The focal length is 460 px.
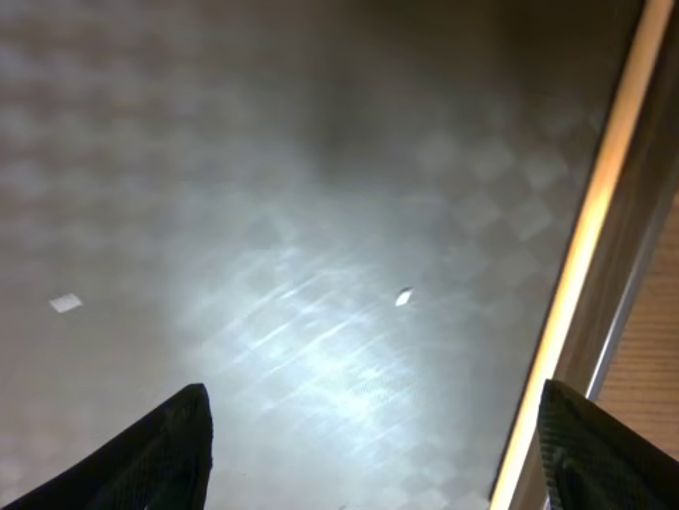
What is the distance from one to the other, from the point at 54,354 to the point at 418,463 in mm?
152

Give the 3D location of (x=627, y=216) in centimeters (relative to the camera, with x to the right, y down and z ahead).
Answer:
(9.9, -1.3, 14.9)

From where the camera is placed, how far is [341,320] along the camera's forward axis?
171 millimetres

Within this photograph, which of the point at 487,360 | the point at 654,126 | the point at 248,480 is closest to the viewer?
the point at 654,126

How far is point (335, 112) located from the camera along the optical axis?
0.471 ft

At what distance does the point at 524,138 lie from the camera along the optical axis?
0.14 m

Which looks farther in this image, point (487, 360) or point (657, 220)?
point (487, 360)

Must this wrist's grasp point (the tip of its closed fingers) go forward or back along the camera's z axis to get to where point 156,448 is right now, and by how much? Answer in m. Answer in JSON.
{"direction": "back", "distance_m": 0.024}

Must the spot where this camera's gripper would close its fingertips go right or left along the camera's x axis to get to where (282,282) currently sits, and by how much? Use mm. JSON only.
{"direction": "left", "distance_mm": 28}

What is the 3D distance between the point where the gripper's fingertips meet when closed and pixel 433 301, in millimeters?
77

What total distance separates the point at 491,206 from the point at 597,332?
0.07 m

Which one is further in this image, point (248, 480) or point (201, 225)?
point (248, 480)

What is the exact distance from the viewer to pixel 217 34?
0.14 metres

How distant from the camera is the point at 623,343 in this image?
168 mm

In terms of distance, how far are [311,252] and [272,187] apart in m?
0.03

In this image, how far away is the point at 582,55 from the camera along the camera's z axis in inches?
5.16

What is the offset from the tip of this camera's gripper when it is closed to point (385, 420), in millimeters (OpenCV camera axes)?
(11, 33, 92)

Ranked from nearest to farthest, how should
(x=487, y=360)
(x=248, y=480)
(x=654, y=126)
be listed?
(x=654, y=126), (x=487, y=360), (x=248, y=480)

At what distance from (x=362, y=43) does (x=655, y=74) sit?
3.53 inches

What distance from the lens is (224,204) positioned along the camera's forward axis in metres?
0.16

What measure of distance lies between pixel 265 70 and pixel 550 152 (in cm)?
9.3

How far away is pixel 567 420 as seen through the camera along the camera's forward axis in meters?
0.07

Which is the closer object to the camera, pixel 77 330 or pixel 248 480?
pixel 77 330

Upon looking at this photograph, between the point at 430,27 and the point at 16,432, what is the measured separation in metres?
0.23

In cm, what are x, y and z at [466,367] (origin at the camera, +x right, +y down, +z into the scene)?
(4.9, 4.3, 17.4)

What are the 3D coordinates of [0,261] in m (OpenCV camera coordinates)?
(-0.120, 0.002, 0.173)

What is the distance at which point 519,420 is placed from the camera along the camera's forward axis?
18.1cm
